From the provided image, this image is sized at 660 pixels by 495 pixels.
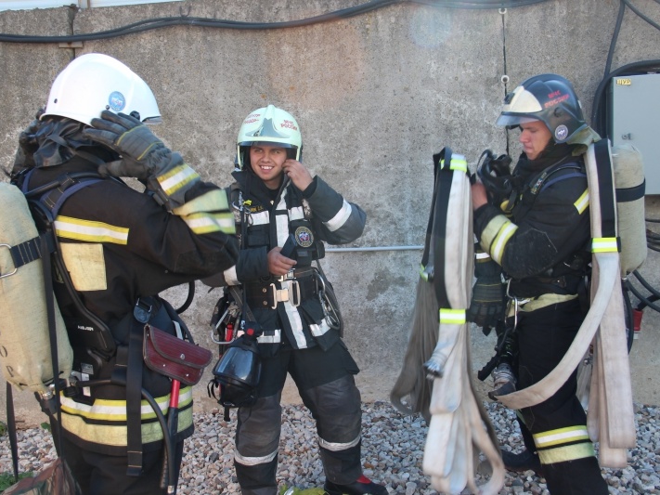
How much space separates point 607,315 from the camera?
8.17ft

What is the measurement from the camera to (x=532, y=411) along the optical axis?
262 cm

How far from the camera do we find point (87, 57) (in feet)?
7.14

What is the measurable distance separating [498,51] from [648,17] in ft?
3.30

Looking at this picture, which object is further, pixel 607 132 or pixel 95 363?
pixel 607 132

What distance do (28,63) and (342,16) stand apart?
2.26 m

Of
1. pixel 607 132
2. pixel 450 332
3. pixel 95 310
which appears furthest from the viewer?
pixel 607 132

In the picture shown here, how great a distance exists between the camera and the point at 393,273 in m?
4.31

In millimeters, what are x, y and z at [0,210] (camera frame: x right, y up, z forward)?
(-1027, 116, 1791)

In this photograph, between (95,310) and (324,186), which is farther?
(324,186)

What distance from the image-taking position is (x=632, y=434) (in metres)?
2.43

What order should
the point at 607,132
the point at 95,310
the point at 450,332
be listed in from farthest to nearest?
the point at 607,132 → the point at 450,332 → the point at 95,310

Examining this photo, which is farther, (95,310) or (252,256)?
(252,256)

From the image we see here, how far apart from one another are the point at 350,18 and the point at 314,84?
0.51 m

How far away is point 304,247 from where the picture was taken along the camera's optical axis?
9.53ft

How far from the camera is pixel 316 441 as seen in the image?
406cm

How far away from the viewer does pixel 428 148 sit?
13.8 feet

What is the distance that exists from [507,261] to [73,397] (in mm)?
1830

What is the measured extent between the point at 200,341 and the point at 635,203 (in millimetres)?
3063

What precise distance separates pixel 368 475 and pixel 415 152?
220 cm

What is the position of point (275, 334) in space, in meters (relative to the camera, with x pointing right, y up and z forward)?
(-0.27, -0.43, 2.84)

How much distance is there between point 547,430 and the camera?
8.51ft

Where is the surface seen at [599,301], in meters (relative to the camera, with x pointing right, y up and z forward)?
(1.13, -0.23, 2.45)
